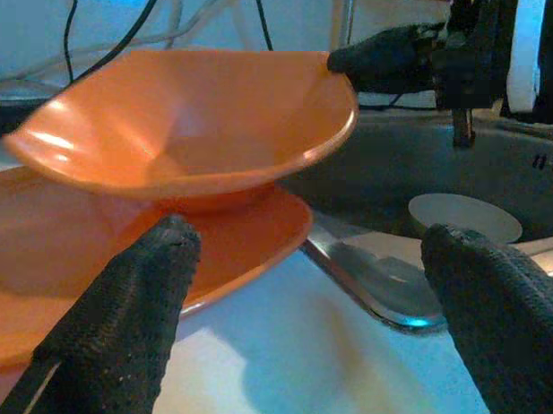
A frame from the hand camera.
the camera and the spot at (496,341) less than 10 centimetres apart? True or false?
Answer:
True
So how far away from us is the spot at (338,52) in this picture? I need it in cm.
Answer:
Around 23.9 centimetres
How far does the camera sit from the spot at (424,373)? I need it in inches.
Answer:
Around 5.1 inches
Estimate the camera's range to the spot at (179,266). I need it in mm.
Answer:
Around 85 millimetres
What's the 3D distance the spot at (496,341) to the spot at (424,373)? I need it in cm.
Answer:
Around 7.0 centimetres
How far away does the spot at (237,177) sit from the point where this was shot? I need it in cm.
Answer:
Around 16.0 centimetres
